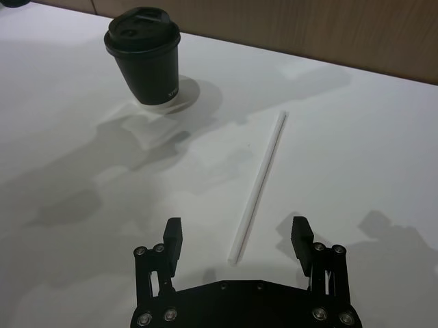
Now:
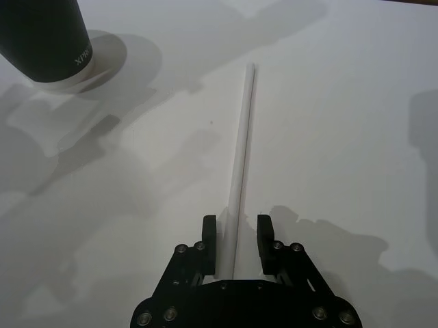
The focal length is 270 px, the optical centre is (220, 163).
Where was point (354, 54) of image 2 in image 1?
[361, 113]
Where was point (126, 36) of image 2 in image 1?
[202, 82]
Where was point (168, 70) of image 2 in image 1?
[226, 107]
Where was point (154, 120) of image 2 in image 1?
[211, 138]
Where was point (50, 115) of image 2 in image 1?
[147, 125]
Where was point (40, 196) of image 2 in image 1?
[135, 172]
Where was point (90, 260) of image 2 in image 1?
[160, 213]
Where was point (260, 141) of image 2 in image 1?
[279, 162]
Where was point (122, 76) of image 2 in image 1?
[195, 107]
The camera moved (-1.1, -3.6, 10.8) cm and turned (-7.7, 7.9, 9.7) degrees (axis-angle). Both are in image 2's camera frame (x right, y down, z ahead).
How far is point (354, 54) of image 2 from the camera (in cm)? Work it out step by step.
Match in image 1: (361, 113)
Lens distortion: small
Without the rotation = (361, 113) rotated by (7.7, -7.9, -9.7) degrees = (308, 59)
Parallax in x = 308 - 354 = -46 px
Pixels from centre = 308 - 220 = 88 px
Depth = (focal length * move right - pixels from centre * move ahead) / parallax = (270 * (-1.1) - 88 * 10.8) / (-46) = (-297 - 950.4) / (-46) = -1247.4 / (-46) = 27.1 cm
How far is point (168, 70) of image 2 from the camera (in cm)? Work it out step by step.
Match in image 1: (226, 107)
Lens distortion: small
Without the rotation = (226, 107) rotated by (7.7, -7.9, -9.7) degrees = (175, 70)
Parallax in x = 175 - 168 = 7 px, too small to triangulate
Estimated depth: about 25.6 cm
